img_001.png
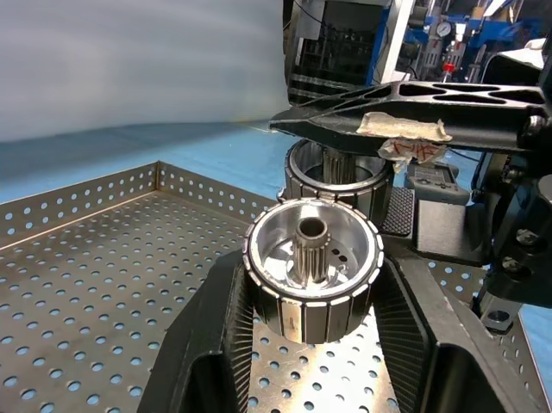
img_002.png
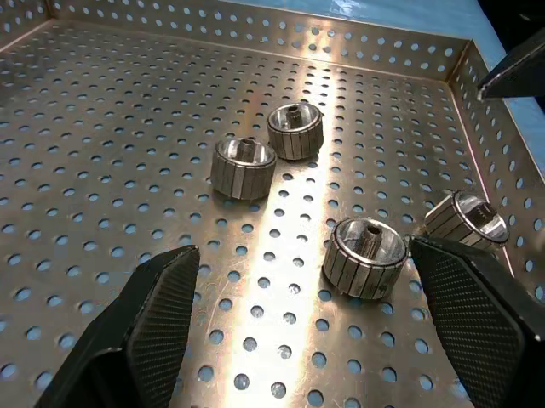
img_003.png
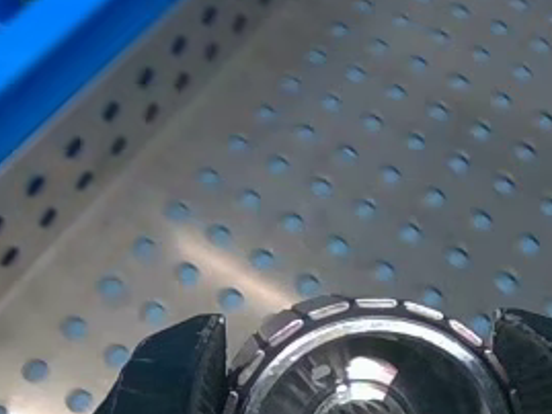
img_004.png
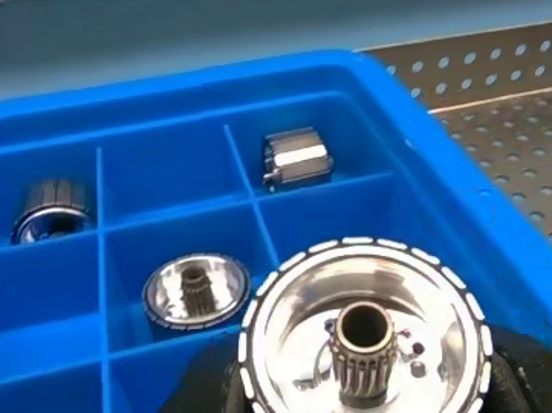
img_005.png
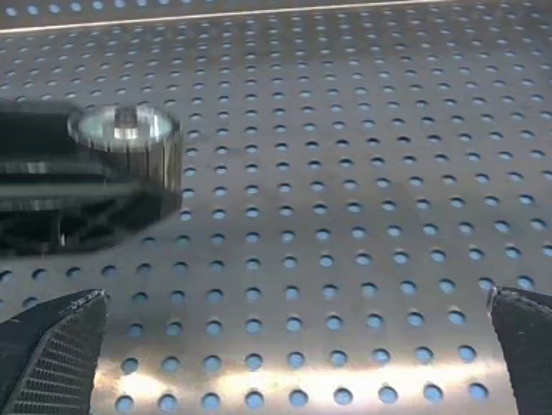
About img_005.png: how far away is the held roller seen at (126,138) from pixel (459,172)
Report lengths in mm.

Roughly 181 mm in a straight line.

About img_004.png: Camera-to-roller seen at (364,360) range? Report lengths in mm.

The roller seen at (364,360) sits about 83 mm away.

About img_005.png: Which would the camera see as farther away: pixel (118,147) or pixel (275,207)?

Pixel (275,207) is the more distant one.

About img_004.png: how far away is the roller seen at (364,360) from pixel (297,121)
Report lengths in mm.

Straight line: 177 mm.

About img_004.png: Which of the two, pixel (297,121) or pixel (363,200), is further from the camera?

Pixel (297,121) is deeper.

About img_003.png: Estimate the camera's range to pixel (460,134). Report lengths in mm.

It's about 287 mm away.

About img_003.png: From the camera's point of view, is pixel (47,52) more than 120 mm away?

yes

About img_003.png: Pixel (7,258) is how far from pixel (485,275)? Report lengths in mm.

About 145 mm apart.

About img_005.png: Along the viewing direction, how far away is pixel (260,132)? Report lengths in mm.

313 mm or so.

